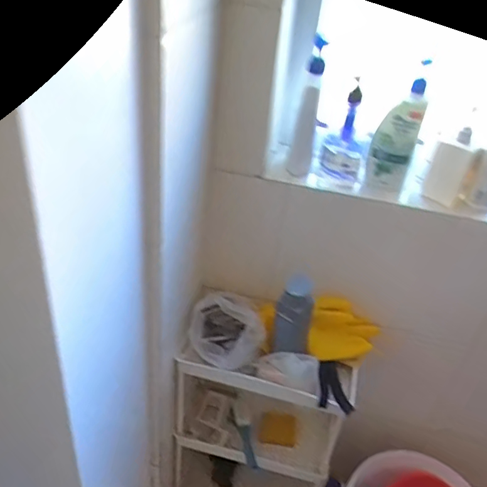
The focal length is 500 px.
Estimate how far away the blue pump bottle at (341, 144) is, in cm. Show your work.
Endpoints: (358, 75), (336, 187)
Physical size: about 22.1 cm
Apparent size = sqrt((358 - 336)^2 + (187 - 75)^2) = 114 px
Distance from the camera = focal length * physical size / apparent size = 500 * 22.1 / 114 = 96.9 cm
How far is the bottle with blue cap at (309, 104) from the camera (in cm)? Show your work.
Endpoints: (323, 37), (295, 177)
Physical size: about 26.8 cm
Apparent size = sqrt((323 - 295)^2 + (177 - 37)^2) = 143 px
Distance from the camera = focal length * physical size / apparent size = 500 * 26.8 / 143 = 93.7 cm
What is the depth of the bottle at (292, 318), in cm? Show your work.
Endpoints: (299, 274), (288, 352)
Physical size: about 15.5 cm
Apparent size = sqrt((299 - 288)^2 + (352 - 274)^2) = 79 px
Distance from the camera = focal length * physical size / apparent size = 500 * 15.5 / 79 = 98.1 cm
